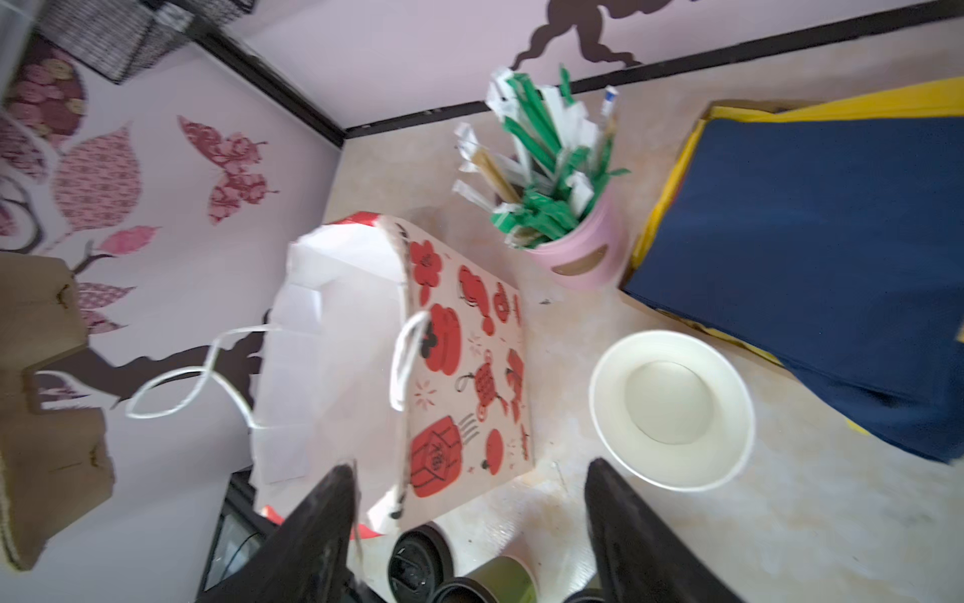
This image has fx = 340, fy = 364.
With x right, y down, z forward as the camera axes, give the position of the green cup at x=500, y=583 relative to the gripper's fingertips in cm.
[3.2, 21.8, 23.2]
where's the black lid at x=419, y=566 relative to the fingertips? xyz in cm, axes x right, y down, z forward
[-5.8, 27.5, 32.3]
